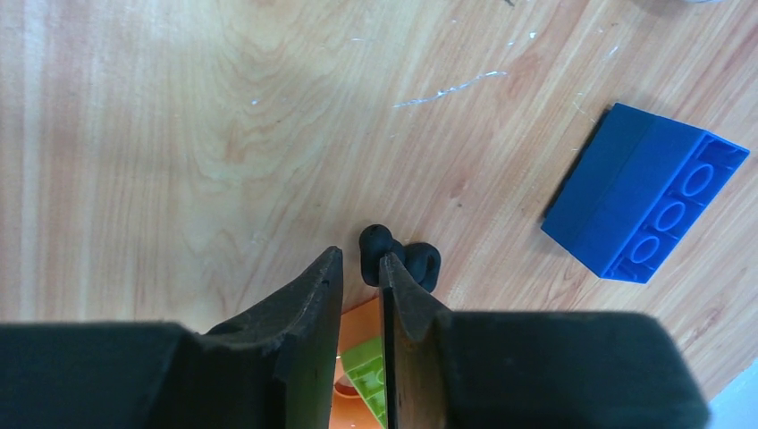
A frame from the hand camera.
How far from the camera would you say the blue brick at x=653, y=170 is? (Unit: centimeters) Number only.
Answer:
14.1
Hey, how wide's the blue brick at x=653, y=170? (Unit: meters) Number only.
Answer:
0.063
